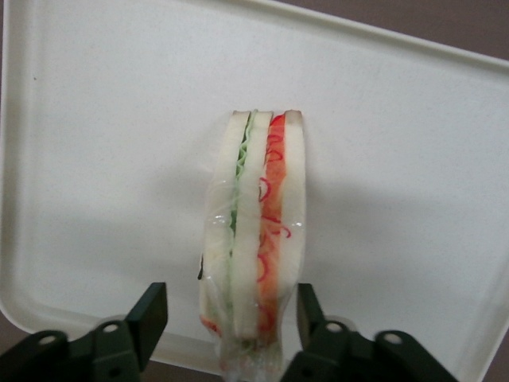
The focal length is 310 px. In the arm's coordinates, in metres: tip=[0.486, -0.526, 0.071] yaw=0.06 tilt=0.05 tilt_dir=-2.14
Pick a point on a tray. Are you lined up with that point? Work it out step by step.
Tray: pixel (122, 91)
Where the gripper would land: (233, 293)
Gap right in the picture ~ -0.076 m
Gap up in the picture ~ 0.112 m
Picture right, in the arm's axes = (cos(yaw), sin(yaw)) = (cos(0.06), sin(0.06)) = (0.998, 0.060)
Picture up, in the arm's axes = (-sin(yaw), cos(yaw)) = (-0.060, 0.998)
Move = gap right * picture right + gap up * picture up = -0.076 * (0.998, 0.060) + 0.112 * (-0.060, 0.998) = (-0.083, 0.107) m
Goal = tip + move = (0.486, -0.526) + (-0.083, 0.107) = (0.403, -0.419) m
Length of the move = sqrt((-0.083)**2 + 0.107**2) = 0.135 m
Lined up (within 0.02 m)? 0.135 >= 0.02, so no
